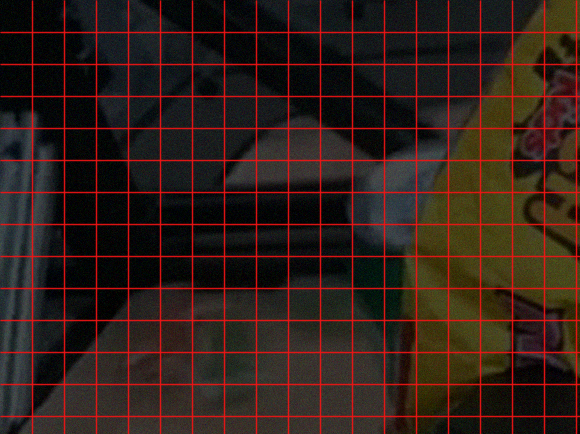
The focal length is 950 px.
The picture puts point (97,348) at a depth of 19.1 inches.
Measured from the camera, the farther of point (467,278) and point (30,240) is point (30,240).
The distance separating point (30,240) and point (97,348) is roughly 2.4 inches.
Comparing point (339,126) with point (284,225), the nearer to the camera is point (339,126).
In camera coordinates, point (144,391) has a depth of 17.4 inches.
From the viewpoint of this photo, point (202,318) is 18.6 inches away.
